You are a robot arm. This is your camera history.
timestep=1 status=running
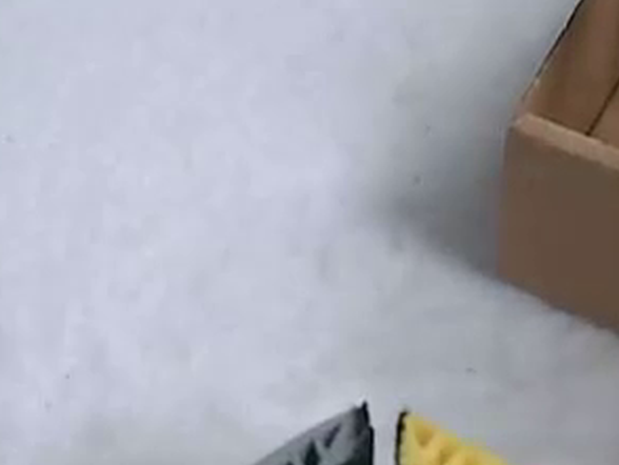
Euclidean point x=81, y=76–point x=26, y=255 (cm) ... 7
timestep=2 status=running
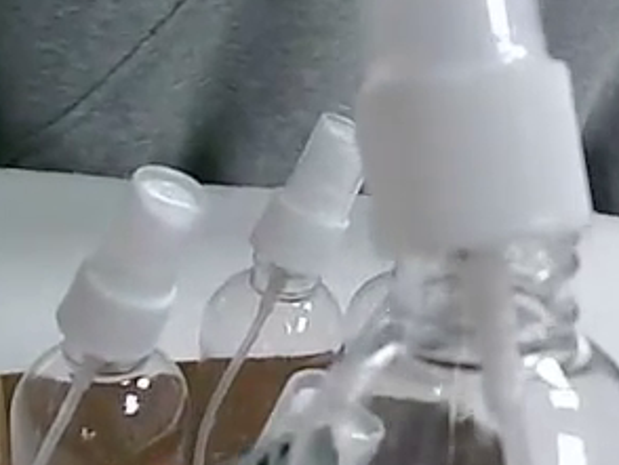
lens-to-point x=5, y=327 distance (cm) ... 44
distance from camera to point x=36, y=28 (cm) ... 52
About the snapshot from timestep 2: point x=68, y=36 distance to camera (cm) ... 53
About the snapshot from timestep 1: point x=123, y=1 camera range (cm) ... 34
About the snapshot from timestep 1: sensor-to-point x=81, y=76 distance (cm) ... 33
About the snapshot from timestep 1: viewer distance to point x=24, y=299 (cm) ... 28
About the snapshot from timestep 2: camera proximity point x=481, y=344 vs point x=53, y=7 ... point x=481, y=344
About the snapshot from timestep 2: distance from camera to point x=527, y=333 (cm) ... 9
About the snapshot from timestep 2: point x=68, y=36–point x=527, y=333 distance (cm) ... 48
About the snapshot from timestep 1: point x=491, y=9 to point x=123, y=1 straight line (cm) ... 13
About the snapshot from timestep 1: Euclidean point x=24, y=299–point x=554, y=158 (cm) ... 16
